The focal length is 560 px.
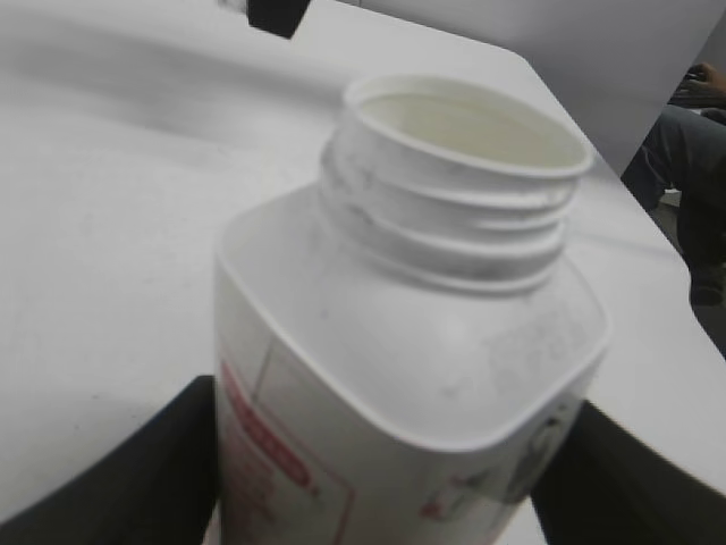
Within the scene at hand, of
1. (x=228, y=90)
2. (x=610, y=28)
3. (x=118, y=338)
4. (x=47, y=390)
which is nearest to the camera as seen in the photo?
(x=47, y=390)

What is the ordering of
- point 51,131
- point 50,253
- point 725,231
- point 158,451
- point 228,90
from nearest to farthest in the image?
point 158,451
point 50,253
point 51,131
point 228,90
point 725,231

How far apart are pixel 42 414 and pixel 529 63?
0.646 m

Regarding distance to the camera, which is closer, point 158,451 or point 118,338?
point 158,451

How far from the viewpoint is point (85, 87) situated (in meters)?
0.306

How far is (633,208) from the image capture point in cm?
37.9

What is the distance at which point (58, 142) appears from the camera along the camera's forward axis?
25.7 centimetres

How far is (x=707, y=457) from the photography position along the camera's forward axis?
211mm

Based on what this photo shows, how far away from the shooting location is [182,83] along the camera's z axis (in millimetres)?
341

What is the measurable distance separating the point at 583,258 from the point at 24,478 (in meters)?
0.270

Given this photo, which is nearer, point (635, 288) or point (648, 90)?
point (635, 288)

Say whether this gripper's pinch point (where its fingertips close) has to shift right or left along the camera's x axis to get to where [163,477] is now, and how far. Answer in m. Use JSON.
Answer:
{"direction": "left", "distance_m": 0.034}

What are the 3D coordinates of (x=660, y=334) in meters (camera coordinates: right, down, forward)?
(0.142, 0.038, 0.268)

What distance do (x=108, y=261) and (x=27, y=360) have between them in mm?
50

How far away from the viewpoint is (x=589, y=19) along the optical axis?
0.637m

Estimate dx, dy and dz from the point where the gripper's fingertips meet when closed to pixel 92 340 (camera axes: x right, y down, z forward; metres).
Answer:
(-0.088, -0.008, 0.057)

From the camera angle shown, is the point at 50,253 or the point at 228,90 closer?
the point at 50,253

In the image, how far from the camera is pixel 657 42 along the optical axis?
2.127ft

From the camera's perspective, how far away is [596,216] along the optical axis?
1.160ft

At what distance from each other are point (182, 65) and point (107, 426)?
270mm

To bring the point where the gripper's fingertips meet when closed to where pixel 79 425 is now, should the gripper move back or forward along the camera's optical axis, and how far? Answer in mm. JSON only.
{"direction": "forward", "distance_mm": 34}

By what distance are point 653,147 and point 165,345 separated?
1089 mm

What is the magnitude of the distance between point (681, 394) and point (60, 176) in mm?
277

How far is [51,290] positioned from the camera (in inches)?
7.41

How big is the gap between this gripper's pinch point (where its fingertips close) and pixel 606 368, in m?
0.154

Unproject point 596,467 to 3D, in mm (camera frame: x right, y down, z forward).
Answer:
(36, 33, 88)

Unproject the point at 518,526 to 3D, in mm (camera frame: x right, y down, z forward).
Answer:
(44, 77, 160)
